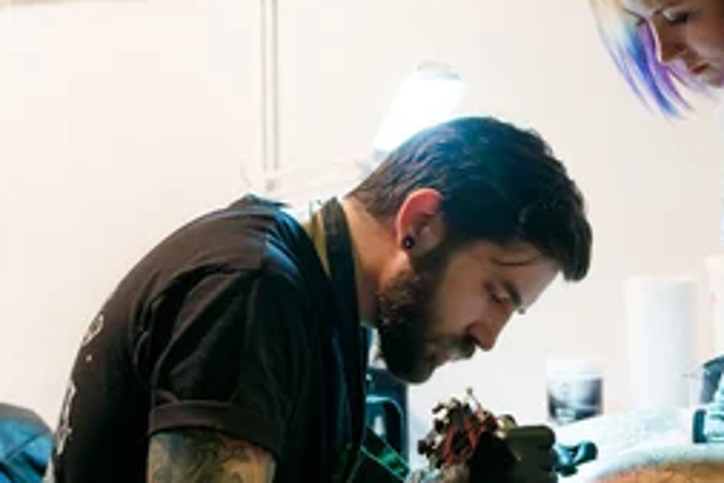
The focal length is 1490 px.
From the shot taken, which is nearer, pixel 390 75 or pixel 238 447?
pixel 238 447

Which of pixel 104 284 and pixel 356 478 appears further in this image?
pixel 104 284

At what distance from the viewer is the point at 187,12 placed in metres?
2.63

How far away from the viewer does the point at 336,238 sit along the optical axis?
1.48m

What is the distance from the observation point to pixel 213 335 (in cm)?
128

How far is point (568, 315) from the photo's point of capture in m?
2.56

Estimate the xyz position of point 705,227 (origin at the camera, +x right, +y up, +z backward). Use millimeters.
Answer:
(596, 24, -2546)

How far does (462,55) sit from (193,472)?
1.44 m

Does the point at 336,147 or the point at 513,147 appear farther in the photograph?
the point at 336,147

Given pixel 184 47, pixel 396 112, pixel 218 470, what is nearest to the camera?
pixel 218 470

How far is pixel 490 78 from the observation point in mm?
2580

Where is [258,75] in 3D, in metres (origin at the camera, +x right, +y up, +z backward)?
(-0.18, 0.29, -2.62)

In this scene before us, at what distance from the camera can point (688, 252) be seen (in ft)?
8.37

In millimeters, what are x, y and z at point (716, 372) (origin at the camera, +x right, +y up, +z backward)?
(496, -185, -2057)

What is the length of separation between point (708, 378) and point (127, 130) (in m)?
1.14

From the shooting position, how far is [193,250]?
136 cm

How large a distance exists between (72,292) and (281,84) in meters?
0.52

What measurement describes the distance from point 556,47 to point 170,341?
1417mm

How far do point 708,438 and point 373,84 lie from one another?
1.09 m

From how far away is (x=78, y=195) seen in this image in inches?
105

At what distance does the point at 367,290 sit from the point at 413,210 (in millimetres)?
99

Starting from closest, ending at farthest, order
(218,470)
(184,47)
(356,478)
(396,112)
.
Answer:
(218,470)
(356,478)
(396,112)
(184,47)

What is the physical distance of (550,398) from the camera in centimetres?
240
